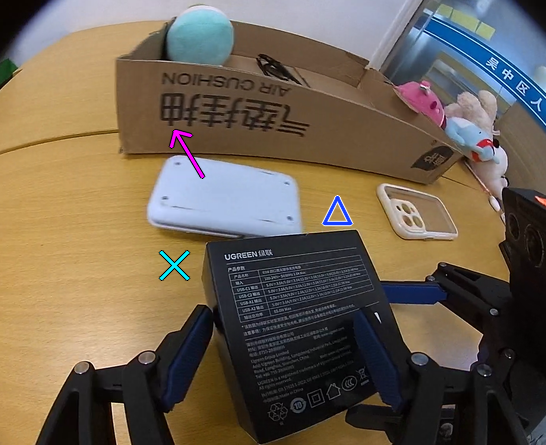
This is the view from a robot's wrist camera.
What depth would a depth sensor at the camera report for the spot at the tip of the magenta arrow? ~18.3cm.
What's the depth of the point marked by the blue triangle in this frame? ~22.9cm.
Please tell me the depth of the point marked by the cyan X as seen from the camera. ~14.9cm.
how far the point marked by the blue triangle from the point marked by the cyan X ~15.4cm.
